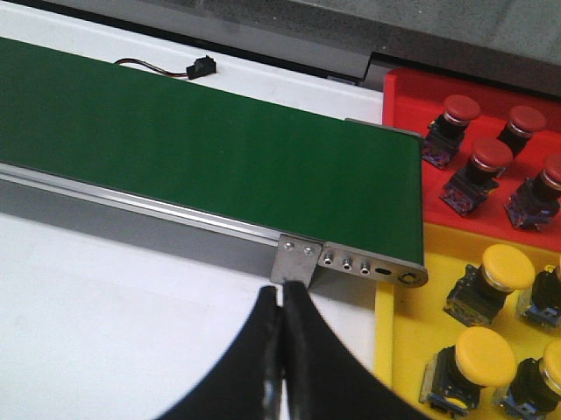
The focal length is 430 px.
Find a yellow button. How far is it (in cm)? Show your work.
Position in the image: (486, 359)
Endpoints: (455, 356), (514, 356)
Size in the image = 514 - 455 = 59 px
Physical size: about 3.7 cm
Depth = focal length * physical size / size in the image = 430 * 3.7 / 59 = 27.0 cm
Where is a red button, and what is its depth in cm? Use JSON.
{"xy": [527, 118], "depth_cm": 44.5}
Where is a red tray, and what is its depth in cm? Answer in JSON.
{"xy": [415, 94], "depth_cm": 56.9}
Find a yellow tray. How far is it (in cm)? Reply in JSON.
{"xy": [414, 327], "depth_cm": 36.3}
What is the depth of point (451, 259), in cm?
41.2
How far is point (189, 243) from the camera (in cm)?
39.1
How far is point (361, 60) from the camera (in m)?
0.569
